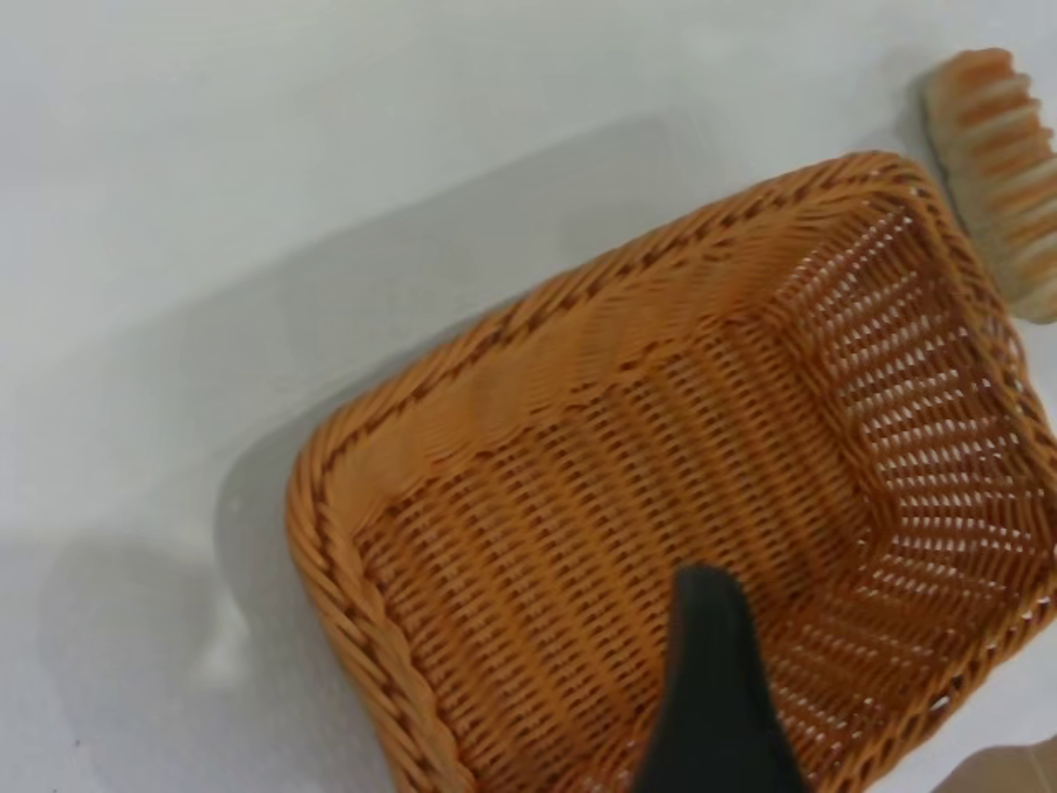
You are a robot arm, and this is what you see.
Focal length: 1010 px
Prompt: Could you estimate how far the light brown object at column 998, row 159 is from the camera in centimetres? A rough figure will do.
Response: 53 centimetres

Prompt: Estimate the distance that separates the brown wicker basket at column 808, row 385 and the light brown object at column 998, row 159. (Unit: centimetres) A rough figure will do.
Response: 17 centimetres

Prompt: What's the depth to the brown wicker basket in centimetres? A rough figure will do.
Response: 47 centimetres

